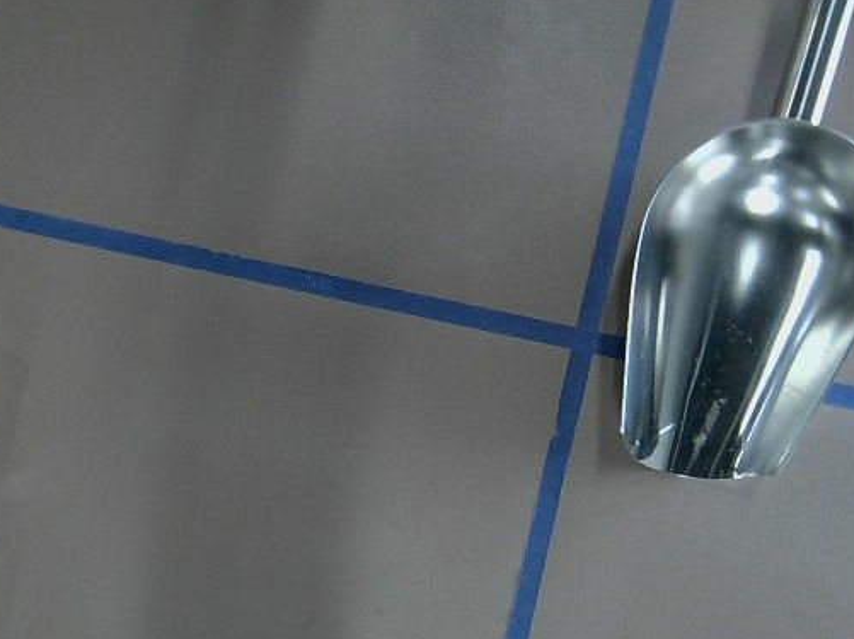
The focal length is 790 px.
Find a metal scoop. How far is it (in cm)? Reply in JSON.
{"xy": [750, 297], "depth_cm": 31.7}
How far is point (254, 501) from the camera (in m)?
0.355
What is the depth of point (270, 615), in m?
0.355
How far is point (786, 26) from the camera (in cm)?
34.5
